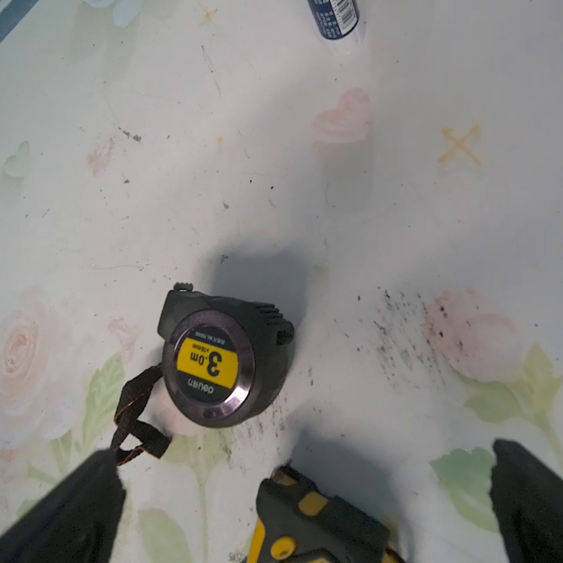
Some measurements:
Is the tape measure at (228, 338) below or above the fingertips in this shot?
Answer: above
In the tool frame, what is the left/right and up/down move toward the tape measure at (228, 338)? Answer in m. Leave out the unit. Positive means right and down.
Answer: (-0.033, 0.029)
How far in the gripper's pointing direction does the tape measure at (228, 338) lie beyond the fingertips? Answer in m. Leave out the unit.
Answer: 0.079
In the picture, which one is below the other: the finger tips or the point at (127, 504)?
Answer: the point at (127, 504)
